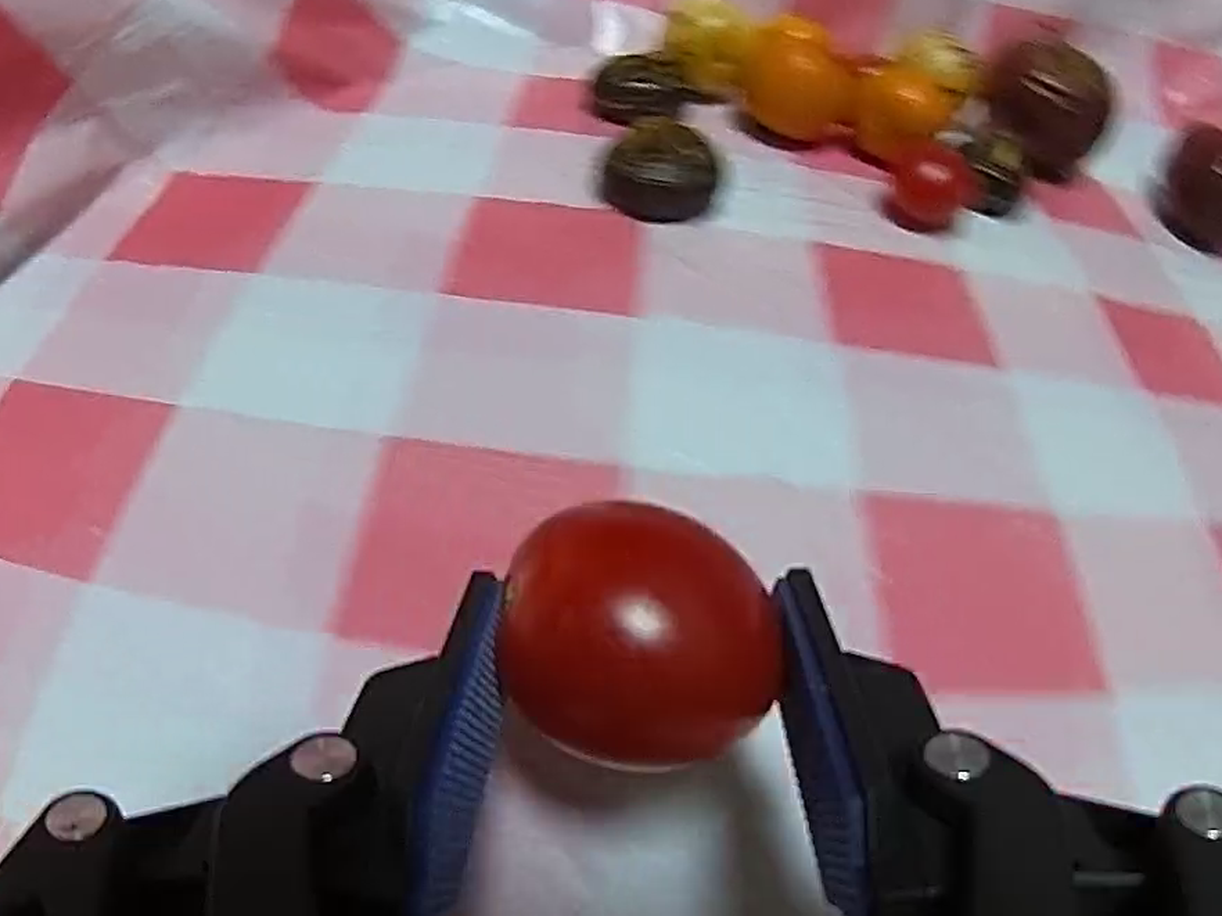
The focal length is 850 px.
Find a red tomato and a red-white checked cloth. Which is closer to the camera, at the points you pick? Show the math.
Red tomato: pixel (636, 640), depth ≈ 9.7 cm
Red-white checked cloth: pixel (82, 266), depth ≈ 22.7 cm
Comparison: 9.7 < 22.7
Answer: red tomato
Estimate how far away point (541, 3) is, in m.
0.37
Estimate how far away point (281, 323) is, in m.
0.22
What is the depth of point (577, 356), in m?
0.23
